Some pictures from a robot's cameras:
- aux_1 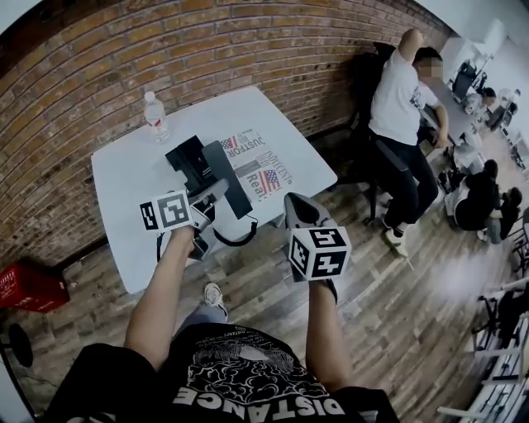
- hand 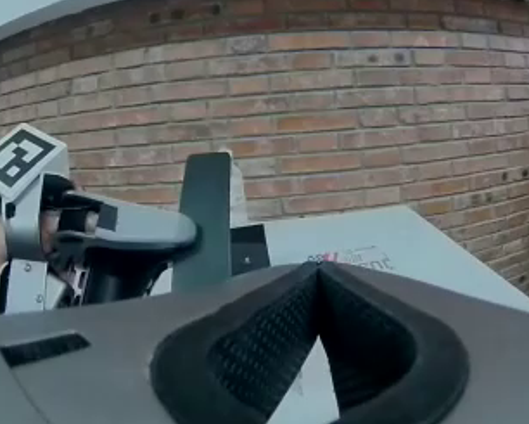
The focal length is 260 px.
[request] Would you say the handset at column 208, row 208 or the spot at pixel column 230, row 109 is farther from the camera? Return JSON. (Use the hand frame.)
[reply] {"estimate": "spot at pixel column 230, row 109"}
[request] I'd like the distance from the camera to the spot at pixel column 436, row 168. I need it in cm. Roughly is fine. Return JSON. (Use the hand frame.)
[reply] {"estimate_cm": 70}
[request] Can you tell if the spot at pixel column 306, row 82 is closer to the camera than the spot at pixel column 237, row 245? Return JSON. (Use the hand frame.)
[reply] {"estimate": false}
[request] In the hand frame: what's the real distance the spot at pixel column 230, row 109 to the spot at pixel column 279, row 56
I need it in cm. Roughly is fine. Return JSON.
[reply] {"estimate_cm": 21}
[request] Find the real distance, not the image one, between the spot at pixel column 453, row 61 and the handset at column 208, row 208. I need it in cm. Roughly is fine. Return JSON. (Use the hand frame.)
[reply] {"estimate_cm": 84}
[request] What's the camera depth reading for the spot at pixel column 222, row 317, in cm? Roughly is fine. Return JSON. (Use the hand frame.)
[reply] {"estimate_cm": 8}
